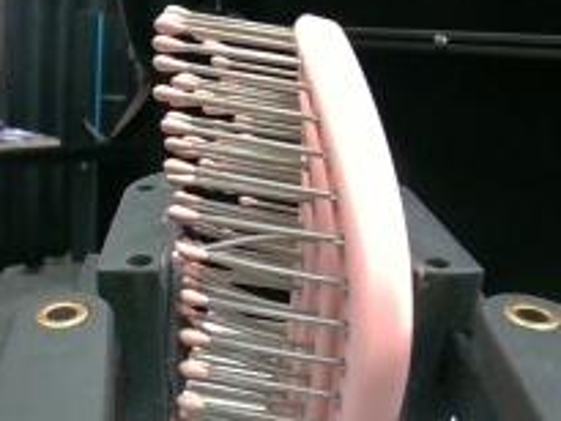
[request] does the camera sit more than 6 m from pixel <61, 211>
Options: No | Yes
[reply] No
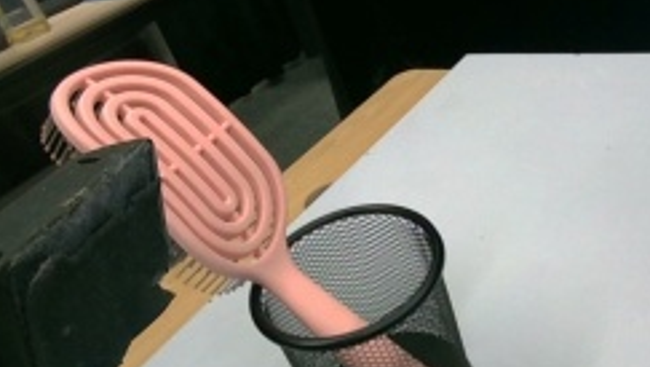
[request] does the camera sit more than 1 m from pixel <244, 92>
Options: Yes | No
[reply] Yes
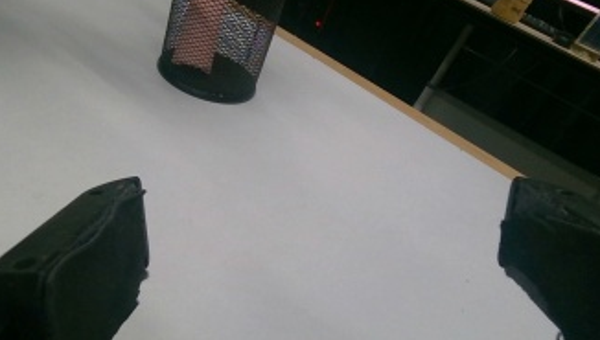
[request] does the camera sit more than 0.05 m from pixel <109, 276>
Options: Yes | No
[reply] Yes
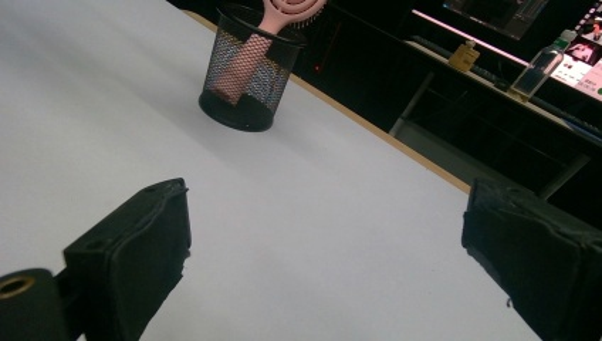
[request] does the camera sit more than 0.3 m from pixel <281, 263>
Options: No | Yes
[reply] No
